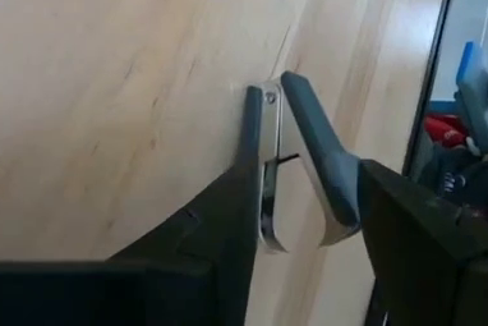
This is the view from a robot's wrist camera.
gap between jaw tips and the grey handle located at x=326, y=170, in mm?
7 millimeters
